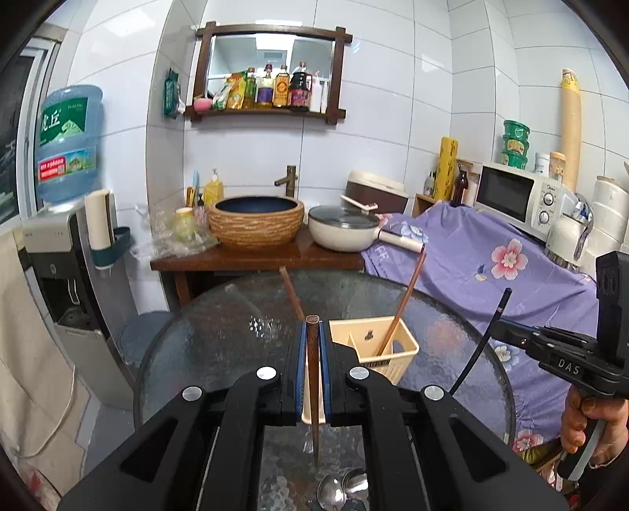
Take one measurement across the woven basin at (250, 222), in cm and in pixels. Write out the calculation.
Real span ≈ 34.6 cm
Edge pixels: (209, 222), (302, 222)
Span in the image = 302 - 209 = 93 px
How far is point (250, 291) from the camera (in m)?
0.638
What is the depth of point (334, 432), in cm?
30.0
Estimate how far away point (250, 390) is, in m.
0.067
